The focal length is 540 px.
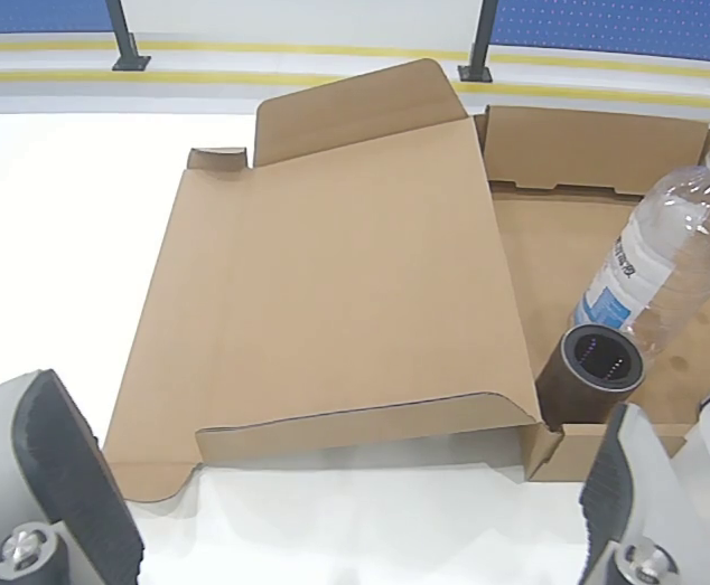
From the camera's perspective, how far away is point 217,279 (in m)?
0.428

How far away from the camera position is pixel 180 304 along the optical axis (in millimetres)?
412

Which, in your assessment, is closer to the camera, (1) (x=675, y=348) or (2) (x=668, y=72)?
(1) (x=675, y=348)

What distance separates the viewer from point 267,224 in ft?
1.518

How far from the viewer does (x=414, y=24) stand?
2386 millimetres

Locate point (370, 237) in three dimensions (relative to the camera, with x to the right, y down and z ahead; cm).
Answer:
(1.2, -4.0, 42.0)

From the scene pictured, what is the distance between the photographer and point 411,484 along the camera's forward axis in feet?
1.075

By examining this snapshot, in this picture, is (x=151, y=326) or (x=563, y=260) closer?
(x=151, y=326)

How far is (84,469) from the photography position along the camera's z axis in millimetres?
105

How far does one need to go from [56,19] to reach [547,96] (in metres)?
2.072

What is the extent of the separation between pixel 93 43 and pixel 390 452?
265.9 cm

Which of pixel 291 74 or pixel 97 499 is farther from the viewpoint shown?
pixel 291 74

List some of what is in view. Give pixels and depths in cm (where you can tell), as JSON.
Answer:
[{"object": "black cylinder", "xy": [591, 376], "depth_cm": 30.2}, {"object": "clear water bottle", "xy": [668, 246]}]

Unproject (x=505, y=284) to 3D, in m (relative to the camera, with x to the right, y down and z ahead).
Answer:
(0.098, -0.004, 0.357)

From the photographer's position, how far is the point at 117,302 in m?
0.421

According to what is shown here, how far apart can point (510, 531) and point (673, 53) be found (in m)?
2.728

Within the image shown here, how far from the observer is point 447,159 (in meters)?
0.461

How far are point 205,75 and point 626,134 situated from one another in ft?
7.165
